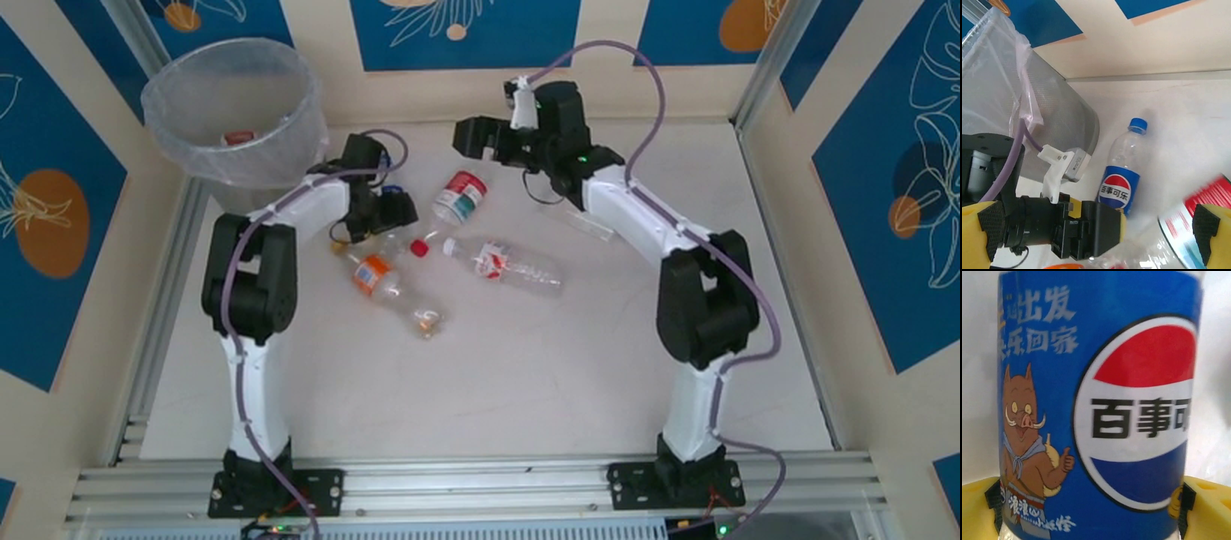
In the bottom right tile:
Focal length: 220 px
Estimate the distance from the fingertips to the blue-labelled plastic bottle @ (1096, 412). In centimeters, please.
Approximately 4.9 centimeters
